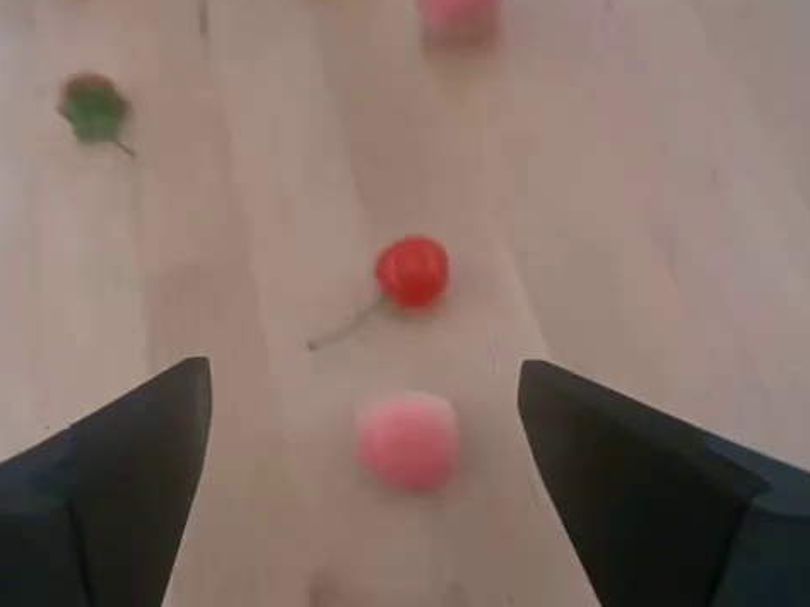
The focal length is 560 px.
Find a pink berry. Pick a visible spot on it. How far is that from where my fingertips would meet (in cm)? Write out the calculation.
Where the fingertips would meet: pixel (379, 395), depth ≈ 10.9 cm
Pink berry: pixel (409, 435), depth ≈ 16.4 cm
Forward = object depth - fingertip depth = 16.4 - 10.9 = 5.5 cm
Right of the fingertips ≈ 1.4 cm
Down from the fingertips ≈ 2.1 cm
Distance = √(forward² + right² + down²) = √(5.5² + 1.4² + 2.1²) = 6.1 cm
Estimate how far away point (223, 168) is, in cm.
23.5
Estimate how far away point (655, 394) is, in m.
0.17
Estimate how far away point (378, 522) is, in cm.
17.9
